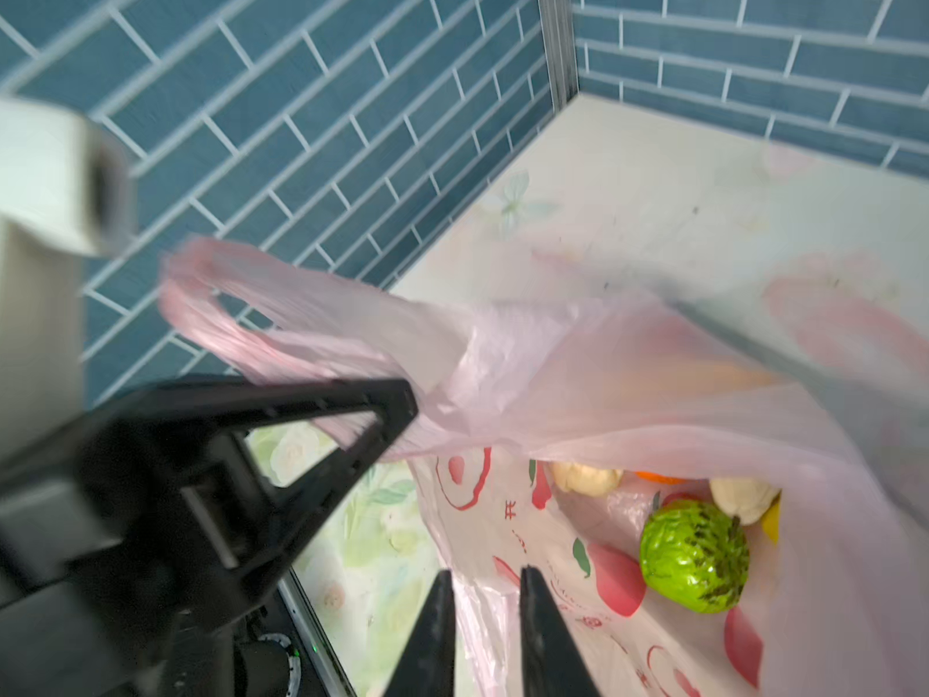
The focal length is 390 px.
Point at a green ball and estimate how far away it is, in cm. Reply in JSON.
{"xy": [695, 560], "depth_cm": 26.6}
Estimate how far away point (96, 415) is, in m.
0.10
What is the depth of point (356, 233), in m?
0.54
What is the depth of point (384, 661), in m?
0.35
